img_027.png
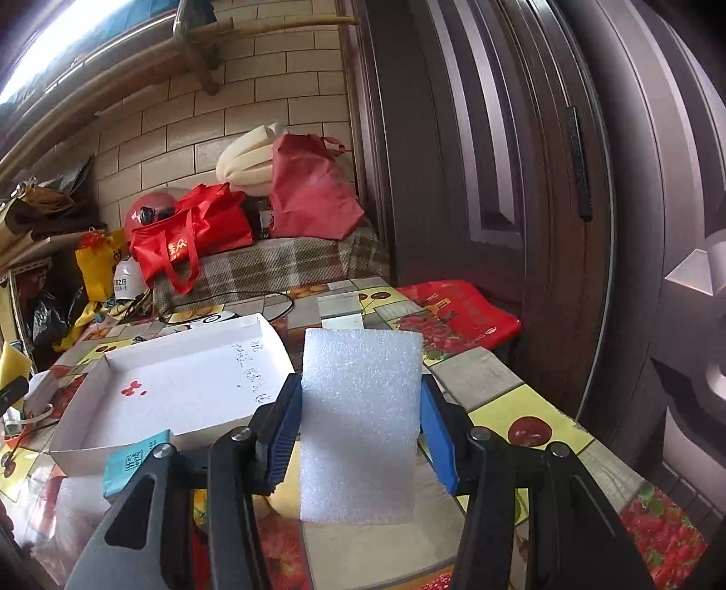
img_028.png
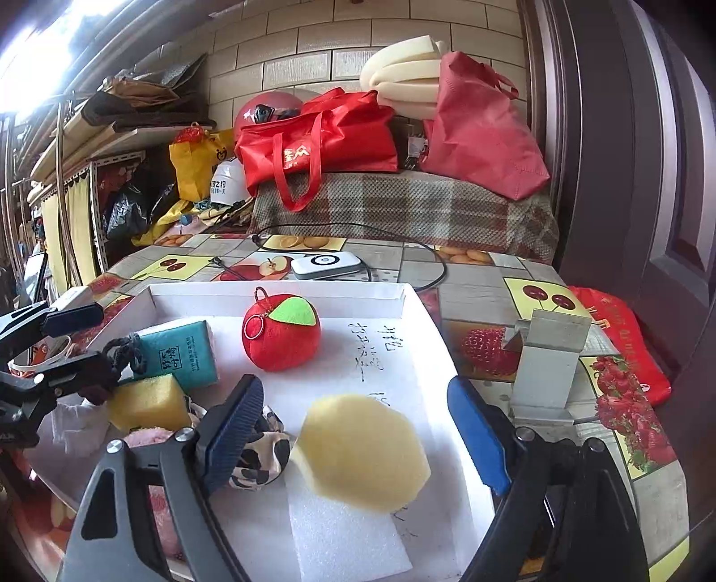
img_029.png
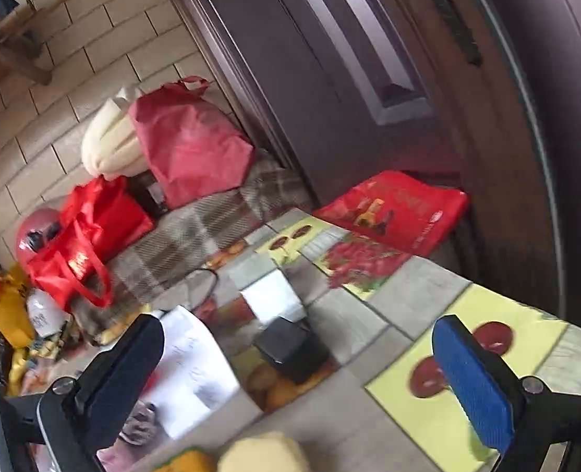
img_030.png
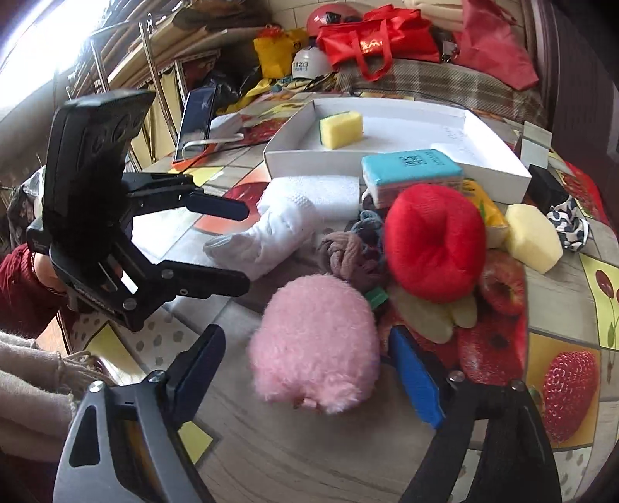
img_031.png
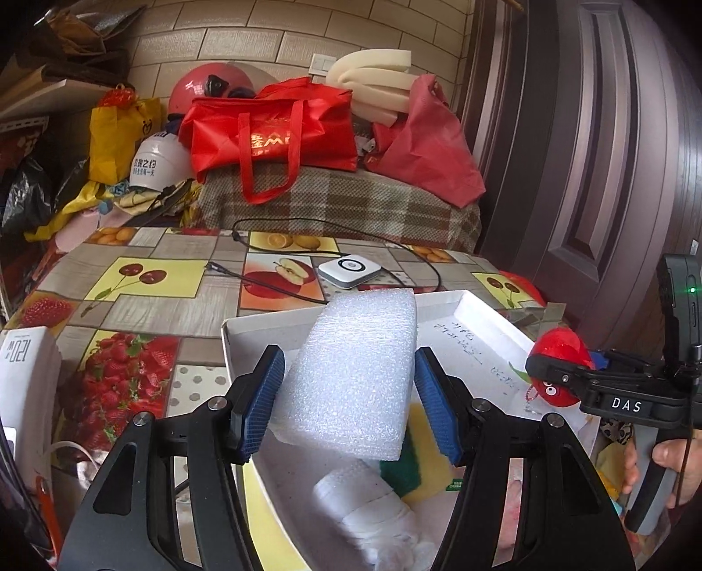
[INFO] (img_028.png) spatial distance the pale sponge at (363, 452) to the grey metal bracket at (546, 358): 15.5 cm
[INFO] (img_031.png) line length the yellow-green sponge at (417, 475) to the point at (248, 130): 58.5 cm
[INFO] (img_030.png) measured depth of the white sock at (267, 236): 15.2 cm
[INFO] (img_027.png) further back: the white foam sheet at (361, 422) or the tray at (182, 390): the tray
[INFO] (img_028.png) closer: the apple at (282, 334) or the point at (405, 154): the apple at (282, 334)
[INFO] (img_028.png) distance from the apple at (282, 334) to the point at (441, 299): 20.3 cm
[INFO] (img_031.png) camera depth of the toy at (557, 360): 14.2 cm
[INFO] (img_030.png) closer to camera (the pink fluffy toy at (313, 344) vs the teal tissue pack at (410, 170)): the pink fluffy toy
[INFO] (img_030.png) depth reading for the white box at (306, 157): 21.2 cm
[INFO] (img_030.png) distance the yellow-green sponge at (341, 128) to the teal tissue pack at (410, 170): 15.8 cm
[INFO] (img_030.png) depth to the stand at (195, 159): 33.3 cm
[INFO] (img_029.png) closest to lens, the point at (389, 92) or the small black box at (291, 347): the small black box at (291, 347)
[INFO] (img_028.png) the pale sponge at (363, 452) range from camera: 10.9 cm
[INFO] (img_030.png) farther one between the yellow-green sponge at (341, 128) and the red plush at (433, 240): the yellow-green sponge
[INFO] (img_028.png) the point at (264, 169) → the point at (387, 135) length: 29.1 cm
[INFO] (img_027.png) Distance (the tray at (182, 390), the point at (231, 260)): 50.6 cm
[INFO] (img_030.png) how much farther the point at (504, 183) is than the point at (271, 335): 7.0 cm
